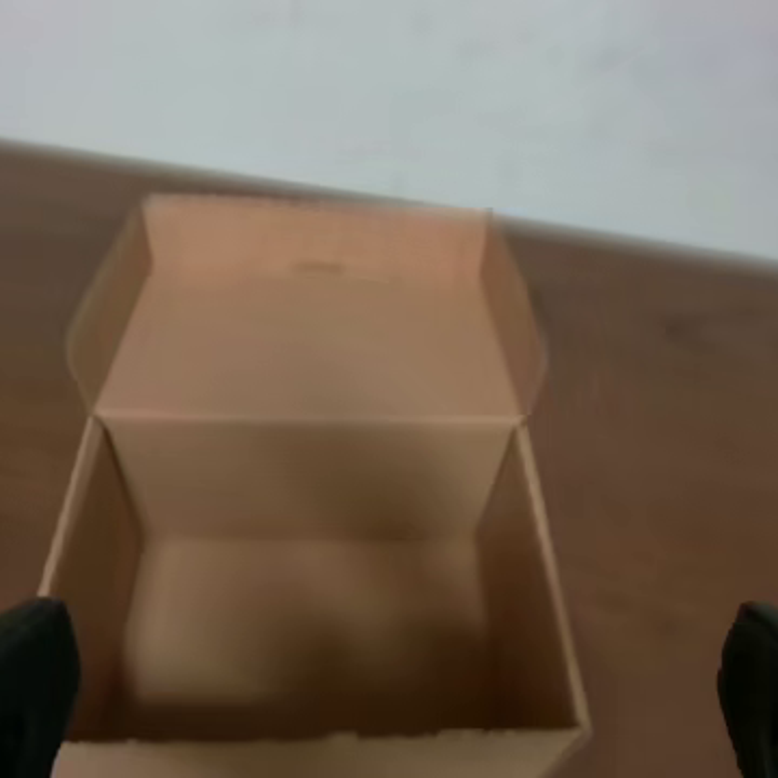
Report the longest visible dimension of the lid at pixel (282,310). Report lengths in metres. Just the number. 0.208
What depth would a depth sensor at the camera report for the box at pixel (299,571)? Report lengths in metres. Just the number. 0.371
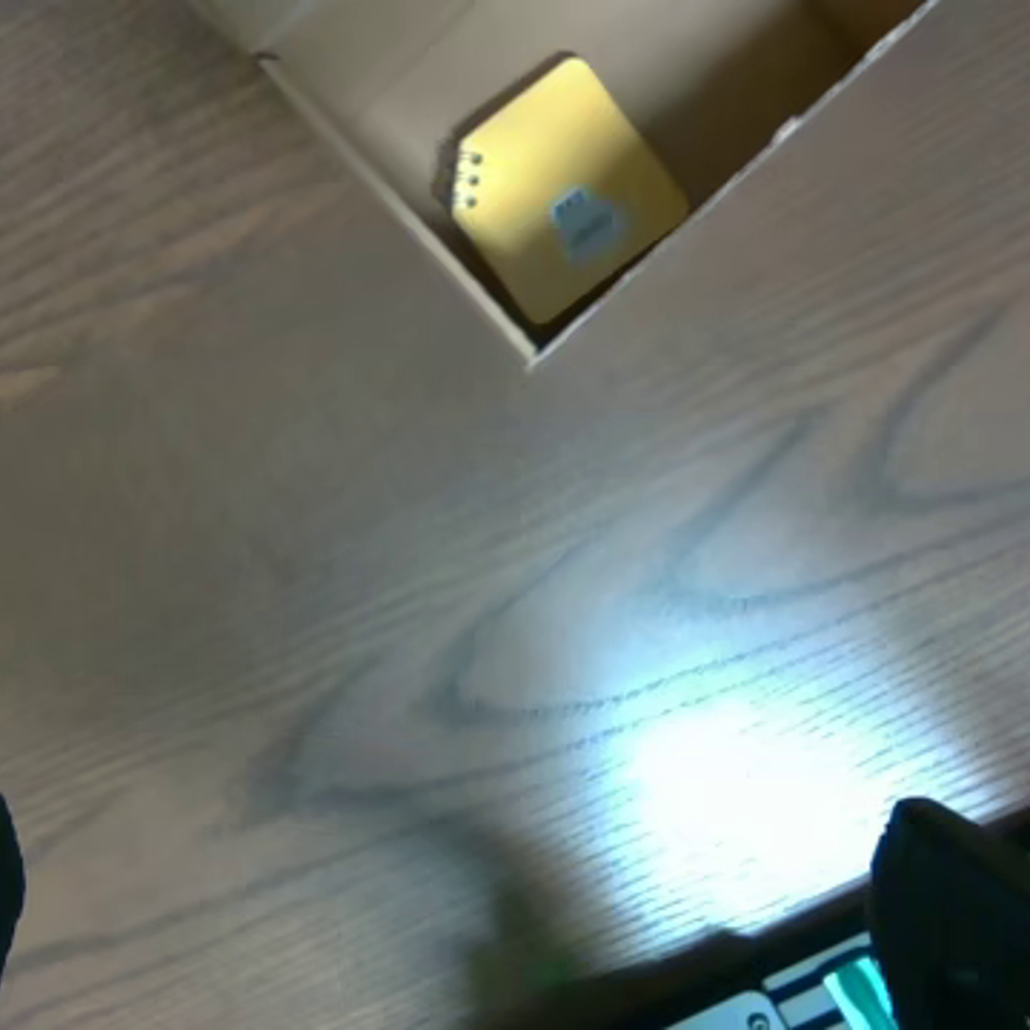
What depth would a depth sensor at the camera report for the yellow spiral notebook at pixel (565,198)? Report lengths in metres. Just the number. 0.381
